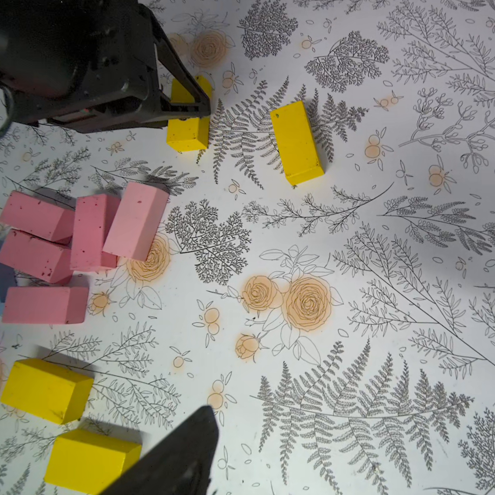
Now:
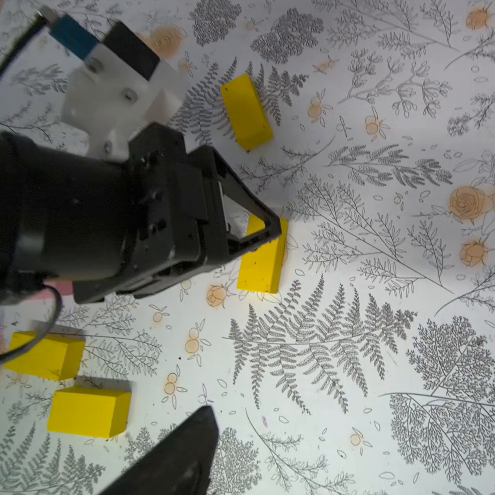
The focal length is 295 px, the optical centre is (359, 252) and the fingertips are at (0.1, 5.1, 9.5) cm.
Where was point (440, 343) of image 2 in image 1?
out of view
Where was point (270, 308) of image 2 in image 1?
[306, 370]
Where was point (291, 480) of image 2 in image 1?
out of view
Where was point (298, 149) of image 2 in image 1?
[351, 191]
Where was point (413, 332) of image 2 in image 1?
[468, 420]
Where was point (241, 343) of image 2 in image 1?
[271, 405]
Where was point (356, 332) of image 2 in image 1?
[403, 411]
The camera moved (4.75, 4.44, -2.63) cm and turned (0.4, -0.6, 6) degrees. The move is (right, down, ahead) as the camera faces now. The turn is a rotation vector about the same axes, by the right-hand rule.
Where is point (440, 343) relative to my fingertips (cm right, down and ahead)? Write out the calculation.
In image 1: out of view, so can't triangulate
Depth by eye ≈ 22.8 cm
Right of the camera ≈ 6.2 cm
Down from the camera ≈ 6.5 cm
Offset = (right, down, depth) - fingertips = (6.2, 6.5, 22.8) - (0.1, 5.1, 9.5) = (6.1, 1.4, 13.3) cm
Would the fingertips close on that exact spot? no
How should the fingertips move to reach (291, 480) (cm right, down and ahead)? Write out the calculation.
In image 1: out of view, so can't triangulate
Depth by eye ≈ 22.6 cm
Right of the camera ≈ -5.2 cm
Down from the camera ≈ 16.3 cm
Offset = (right, down, depth) - fingertips = (-5.2, 16.3, 22.6) - (0.1, 5.1, 9.5) = (-5.3, 11.2, 13.1) cm
Would the fingertips close on that exact spot? no
